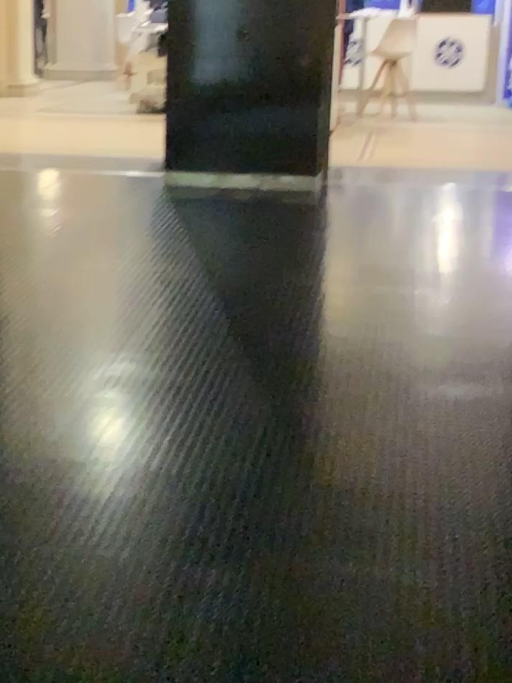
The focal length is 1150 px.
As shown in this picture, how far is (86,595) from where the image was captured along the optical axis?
283 cm

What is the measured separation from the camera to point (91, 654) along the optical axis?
2.60 metres

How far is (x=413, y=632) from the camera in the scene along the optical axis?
9.08 feet

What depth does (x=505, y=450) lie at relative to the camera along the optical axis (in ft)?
11.5

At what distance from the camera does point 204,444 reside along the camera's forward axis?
12.2 feet

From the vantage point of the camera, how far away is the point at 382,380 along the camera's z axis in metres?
3.99

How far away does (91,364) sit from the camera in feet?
14.1

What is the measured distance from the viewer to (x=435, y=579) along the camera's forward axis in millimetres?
2957

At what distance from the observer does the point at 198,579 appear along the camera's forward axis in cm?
292
